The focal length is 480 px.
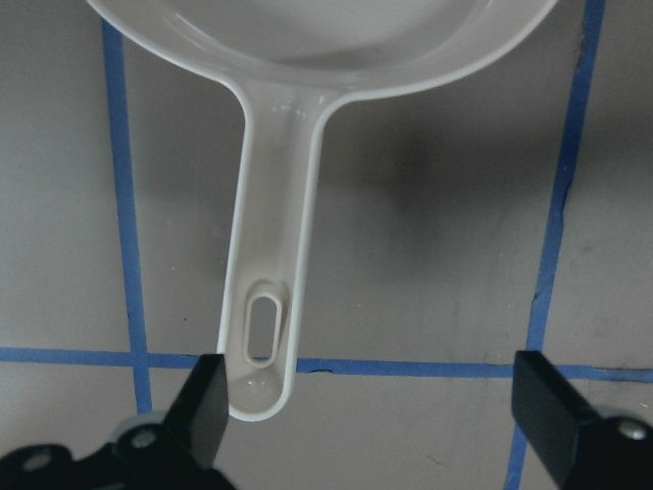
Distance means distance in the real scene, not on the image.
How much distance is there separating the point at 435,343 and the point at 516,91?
5.82 inches

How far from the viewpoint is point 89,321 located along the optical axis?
0.282 meters

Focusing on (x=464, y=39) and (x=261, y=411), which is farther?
(x=464, y=39)

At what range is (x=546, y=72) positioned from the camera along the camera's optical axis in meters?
0.243

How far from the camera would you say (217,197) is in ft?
0.856

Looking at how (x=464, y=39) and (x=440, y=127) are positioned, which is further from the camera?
(x=440, y=127)

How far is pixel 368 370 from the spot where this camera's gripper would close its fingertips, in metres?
0.138

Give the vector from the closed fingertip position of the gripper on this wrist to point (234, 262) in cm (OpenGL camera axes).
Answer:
(-5.1, 3.1, -3.0)

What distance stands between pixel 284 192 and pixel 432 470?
0.725 ft

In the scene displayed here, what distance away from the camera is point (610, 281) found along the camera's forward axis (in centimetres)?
27.5

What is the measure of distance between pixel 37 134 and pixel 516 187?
25.8 cm

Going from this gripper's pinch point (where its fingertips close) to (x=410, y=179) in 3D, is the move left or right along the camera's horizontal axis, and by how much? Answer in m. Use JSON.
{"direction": "right", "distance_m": 0.029}

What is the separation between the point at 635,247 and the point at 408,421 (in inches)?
6.63

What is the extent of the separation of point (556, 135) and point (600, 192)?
4.1 cm

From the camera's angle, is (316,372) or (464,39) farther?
(316,372)

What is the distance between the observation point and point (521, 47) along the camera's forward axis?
240mm

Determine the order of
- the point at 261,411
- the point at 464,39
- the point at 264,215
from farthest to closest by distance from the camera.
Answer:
the point at 464,39, the point at 264,215, the point at 261,411

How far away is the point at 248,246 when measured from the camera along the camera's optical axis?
19.3 centimetres

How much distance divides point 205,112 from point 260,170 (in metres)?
0.073

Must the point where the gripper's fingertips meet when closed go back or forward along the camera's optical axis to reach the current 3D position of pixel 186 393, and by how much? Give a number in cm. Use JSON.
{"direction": "back", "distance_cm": 4.1}

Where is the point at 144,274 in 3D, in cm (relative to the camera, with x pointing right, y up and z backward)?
(-10.9, -1.7, -27.3)

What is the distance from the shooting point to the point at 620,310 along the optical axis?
0.919ft

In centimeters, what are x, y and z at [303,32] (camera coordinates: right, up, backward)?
(-1.5, 10.2, -23.0)

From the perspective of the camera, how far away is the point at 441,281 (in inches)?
10.81

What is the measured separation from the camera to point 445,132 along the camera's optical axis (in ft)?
0.824

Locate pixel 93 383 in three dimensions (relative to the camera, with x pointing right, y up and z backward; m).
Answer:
(-0.149, -0.086, -0.293)

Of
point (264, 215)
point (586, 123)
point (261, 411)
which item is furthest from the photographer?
point (586, 123)
